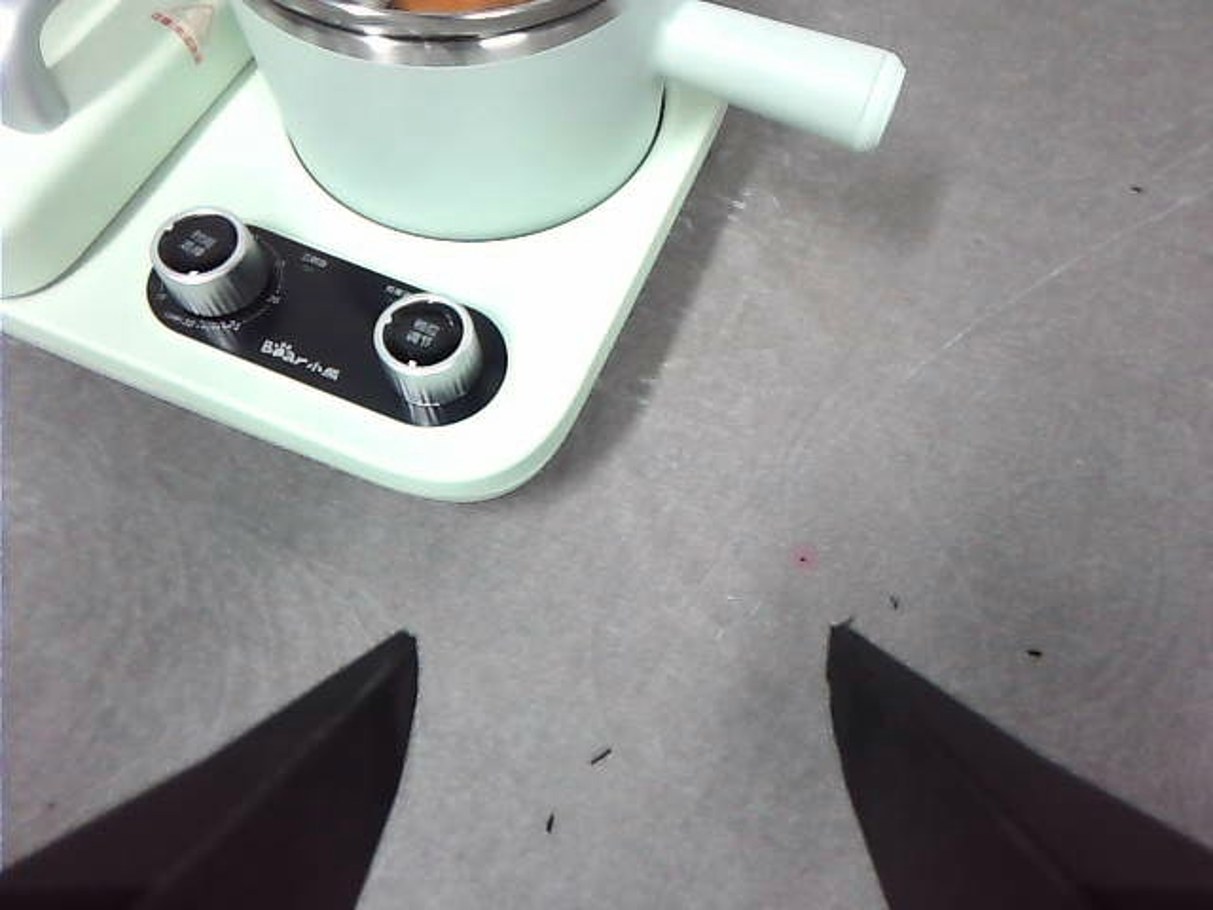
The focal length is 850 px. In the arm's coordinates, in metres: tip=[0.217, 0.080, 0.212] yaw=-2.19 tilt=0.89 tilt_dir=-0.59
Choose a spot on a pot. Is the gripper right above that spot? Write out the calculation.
Pot: at (463, 135)
Spot straight below the gripper: (634, 822)
Error right in the picture ~ -0.055 m
Error up in the picture ~ 0.189 m
Picture right, in the arm's axes = (cos(yaw), sin(yaw)) = (cos(-2.19), sin(-2.19)) = (-0.580, -0.814)
Picture up, in the arm's axes = (-sin(yaw), cos(yaw)) = (0.814, -0.580)
Move = error right * picture right + error up * picture up = -0.055 * (-0.580, -0.814) + 0.189 * (0.814, -0.580) = (0.186, -0.065) m
Target = tip + move = (0.217, 0.080) + (0.186, -0.065) = (0.403, 0.015) m
Distance to move = sqrt(0.186**2 + (-0.065)**2) = 0.197 m
Lined up (within 0.02 m)? 0.197 >= 0.02, so no
